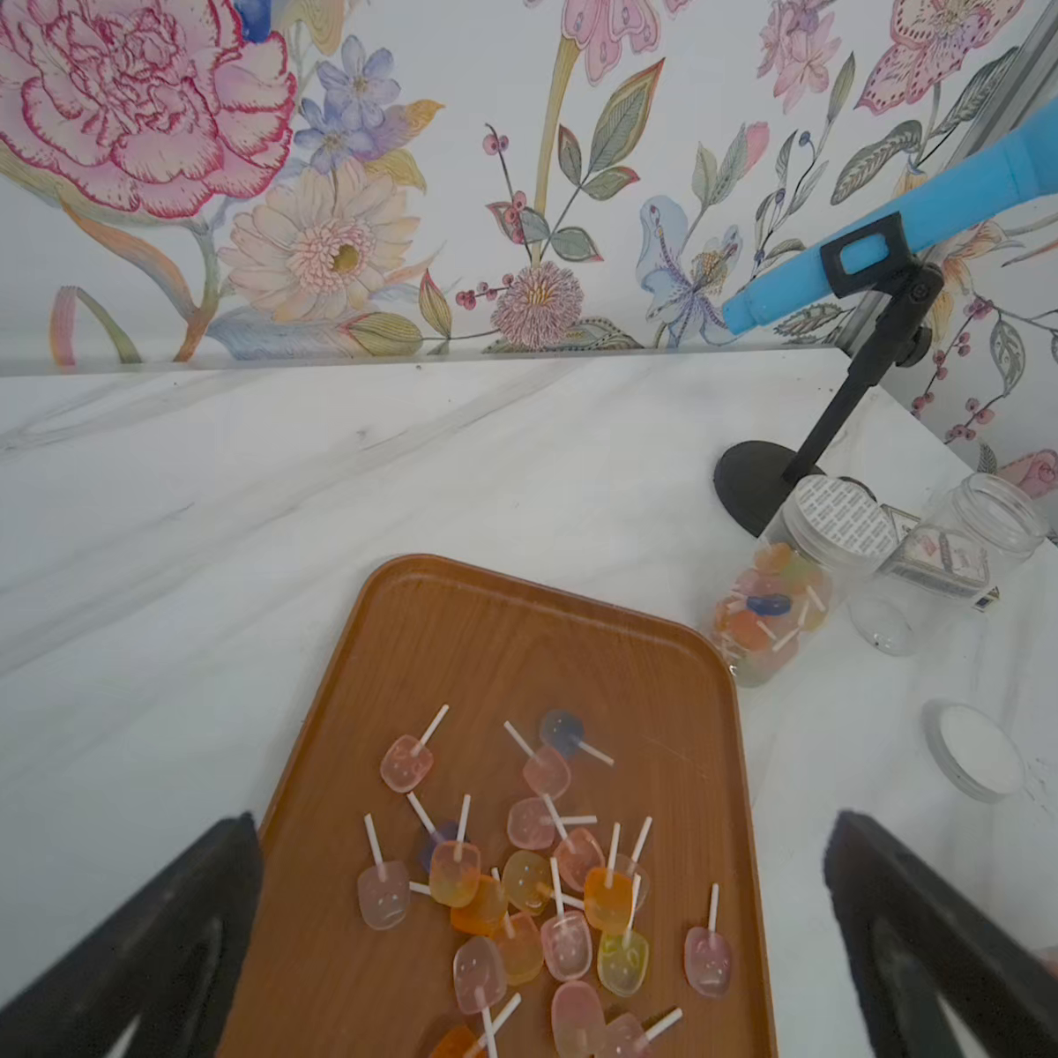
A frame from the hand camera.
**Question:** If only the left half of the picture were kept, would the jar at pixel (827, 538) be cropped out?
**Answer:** Yes

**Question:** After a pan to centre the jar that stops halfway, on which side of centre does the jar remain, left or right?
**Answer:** Right

